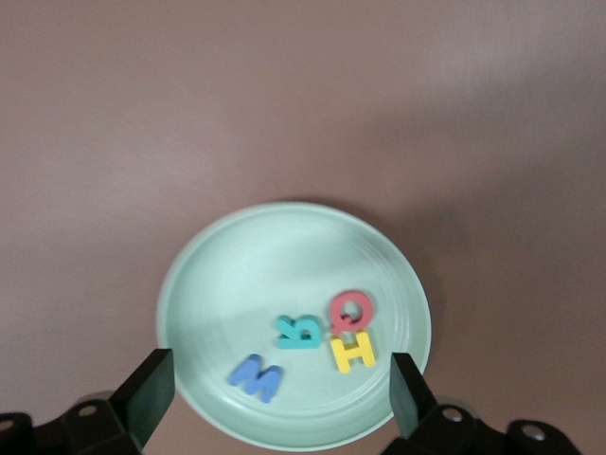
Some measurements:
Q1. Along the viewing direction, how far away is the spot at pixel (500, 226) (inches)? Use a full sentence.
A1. The spot at pixel (500, 226) lies at roughly 10.6 in from the camera.

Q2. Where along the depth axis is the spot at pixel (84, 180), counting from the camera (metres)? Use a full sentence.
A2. Looking through the camera, the spot at pixel (84, 180) is about 0.277 m away.

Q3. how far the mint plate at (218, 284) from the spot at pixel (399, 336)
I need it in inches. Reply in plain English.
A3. Straight-line distance, the mint plate at (218, 284) to the spot at pixel (399, 336): 5.7 in.

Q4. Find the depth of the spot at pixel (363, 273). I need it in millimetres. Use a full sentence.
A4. In this image, the depth of the spot at pixel (363, 273) is roughly 276 mm.

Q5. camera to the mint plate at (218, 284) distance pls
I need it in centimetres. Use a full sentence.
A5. Looking through the camera, the mint plate at (218, 284) is about 28.4 cm away.

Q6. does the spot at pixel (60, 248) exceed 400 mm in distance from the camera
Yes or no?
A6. No.

